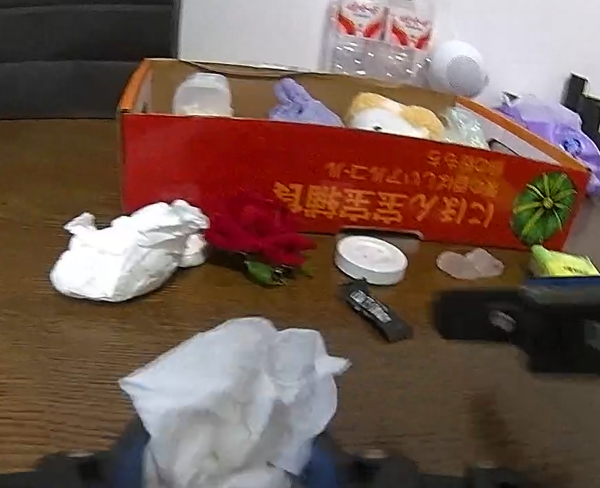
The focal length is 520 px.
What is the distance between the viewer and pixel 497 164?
319 mm

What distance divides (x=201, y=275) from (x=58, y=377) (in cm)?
9.8

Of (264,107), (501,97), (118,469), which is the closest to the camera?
(118,469)

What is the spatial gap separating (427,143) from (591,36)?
1.958ft

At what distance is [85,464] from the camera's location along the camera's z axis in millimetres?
89

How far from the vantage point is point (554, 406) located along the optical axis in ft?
0.697

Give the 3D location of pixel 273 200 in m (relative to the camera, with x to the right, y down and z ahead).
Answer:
(-0.014, -0.023, 0.273)

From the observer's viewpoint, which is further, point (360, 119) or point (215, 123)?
point (360, 119)

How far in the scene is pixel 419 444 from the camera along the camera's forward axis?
0.181 m

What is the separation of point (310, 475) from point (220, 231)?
160 mm

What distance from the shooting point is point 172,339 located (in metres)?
0.211

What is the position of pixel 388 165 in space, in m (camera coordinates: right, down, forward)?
(0.054, -0.047, 0.304)

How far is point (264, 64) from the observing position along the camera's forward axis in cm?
63.3

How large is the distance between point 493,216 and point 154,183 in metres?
0.223

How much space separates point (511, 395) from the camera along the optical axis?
215 mm

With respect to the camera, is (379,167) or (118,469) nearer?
(118,469)

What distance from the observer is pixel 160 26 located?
0.480 metres

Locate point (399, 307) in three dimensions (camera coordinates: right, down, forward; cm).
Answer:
(5.2, 3.2, 26.3)

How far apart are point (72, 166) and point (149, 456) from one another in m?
0.321

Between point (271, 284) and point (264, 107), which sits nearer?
point (271, 284)

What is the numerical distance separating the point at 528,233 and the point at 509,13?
45.2 centimetres

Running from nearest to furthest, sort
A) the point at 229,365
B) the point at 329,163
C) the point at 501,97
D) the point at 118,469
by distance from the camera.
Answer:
the point at 118,469, the point at 229,365, the point at 329,163, the point at 501,97

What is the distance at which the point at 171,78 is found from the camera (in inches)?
18.18
